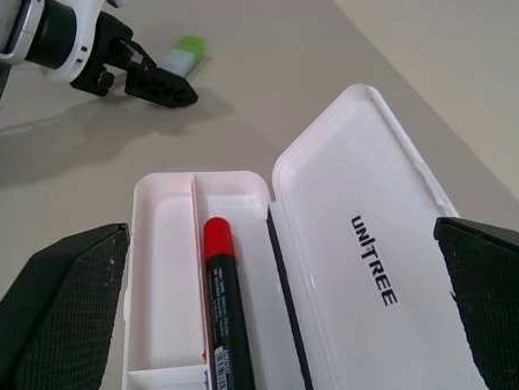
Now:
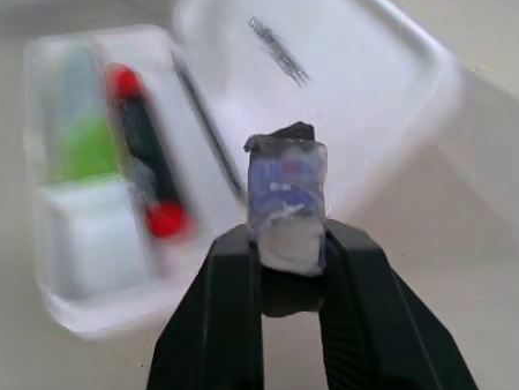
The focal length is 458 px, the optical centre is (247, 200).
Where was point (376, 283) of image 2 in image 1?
on the gripper
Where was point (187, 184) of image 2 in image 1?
[264, 370]
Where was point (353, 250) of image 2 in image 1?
on the gripper
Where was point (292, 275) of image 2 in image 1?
moved
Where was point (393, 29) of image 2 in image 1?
hidden
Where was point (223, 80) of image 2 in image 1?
[315, 266]
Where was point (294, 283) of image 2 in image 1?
moved
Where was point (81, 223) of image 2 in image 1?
out of view
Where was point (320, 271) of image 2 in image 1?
out of view
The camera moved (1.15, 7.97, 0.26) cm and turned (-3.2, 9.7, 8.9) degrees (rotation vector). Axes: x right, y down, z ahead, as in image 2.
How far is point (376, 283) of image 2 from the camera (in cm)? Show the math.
Same point in image 1: it moves with the camera, so can't triangulate
Estimated depth ≈ 7.0 cm
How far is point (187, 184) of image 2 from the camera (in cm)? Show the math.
Same point in image 1: (264, 370)
Lens distortion: small
Corrected for the turn = (264, 370) rotated by (3.2, -9.7, -8.9) degrees = (211, 343)
Disparity in y = 343 − 184 = 159 px
Pixels from centre = 343 − 200 = 143 px
Depth = (focal length × move down − pixels from centre × move ahead) / disparity = (458 × 7.97 − 143 × 0.26) / 159 = (3650.26 − 37.18) / 159 = 3613.08 / 159 = 22.7 cm
